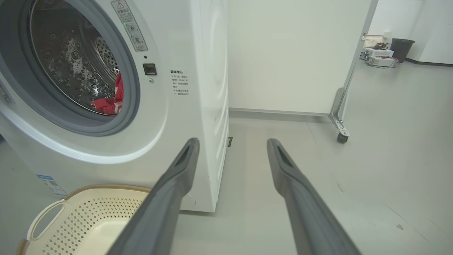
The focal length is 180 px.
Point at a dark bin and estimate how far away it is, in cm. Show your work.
Location: (401, 44)
Endpoints: (392, 43), (408, 52)
Size in pixels = sqrt((408 - 392)^2 + (52 - 43)^2) = 18 px
True size: about 20.7 cm
Depth = focal length * true size / size in pixels = 180 * 20.7 / 18 = 207.0 cm
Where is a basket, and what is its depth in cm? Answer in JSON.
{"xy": [82, 231], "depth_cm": 46.1}
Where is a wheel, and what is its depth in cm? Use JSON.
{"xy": [342, 139], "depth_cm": 80.8}
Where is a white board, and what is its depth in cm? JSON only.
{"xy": [294, 37], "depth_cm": 71.9}
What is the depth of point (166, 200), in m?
0.063
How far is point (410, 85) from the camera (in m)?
1.440
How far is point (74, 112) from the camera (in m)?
0.427
